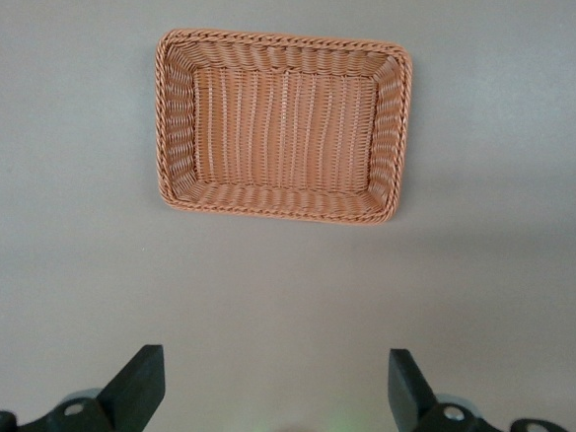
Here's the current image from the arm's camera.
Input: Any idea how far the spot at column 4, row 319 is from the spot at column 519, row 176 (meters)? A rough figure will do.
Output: Estimated: 0.91 meters.
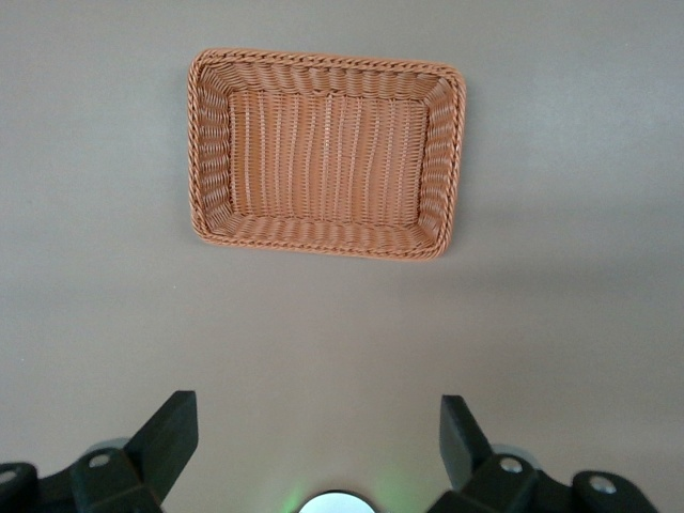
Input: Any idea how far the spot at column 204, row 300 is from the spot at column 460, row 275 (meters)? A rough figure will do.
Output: Estimated: 0.39 meters.
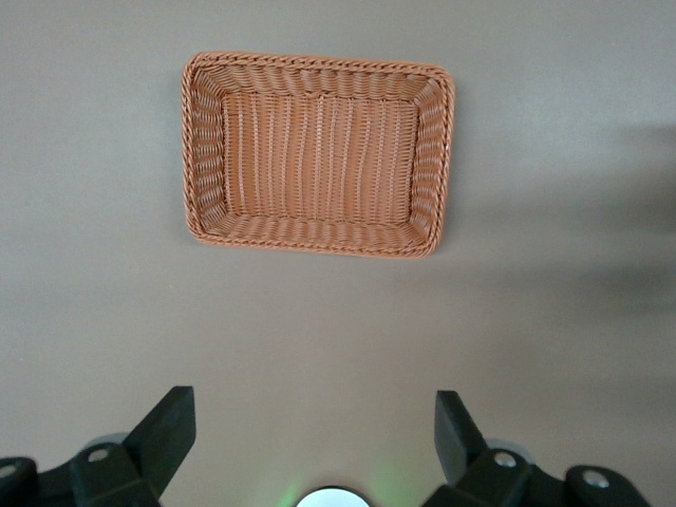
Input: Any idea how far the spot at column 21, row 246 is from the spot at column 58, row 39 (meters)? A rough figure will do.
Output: Estimated: 0.31 meters.
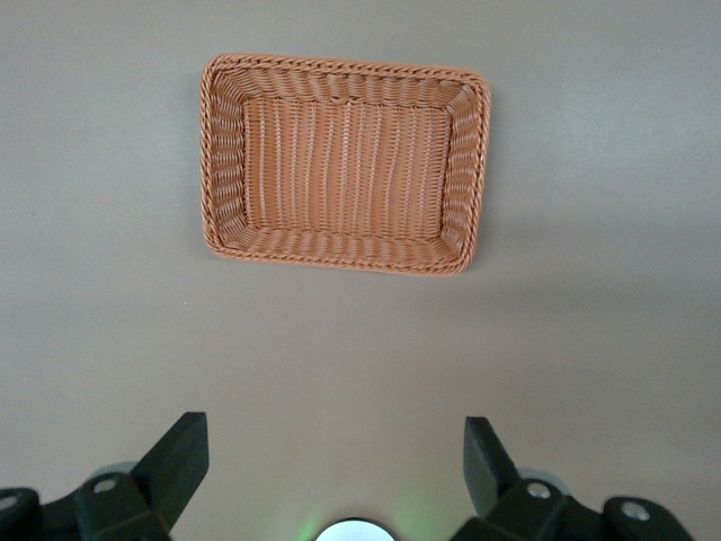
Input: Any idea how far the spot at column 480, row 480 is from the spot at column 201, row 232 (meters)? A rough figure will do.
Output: Estimated: 0.57 meters.
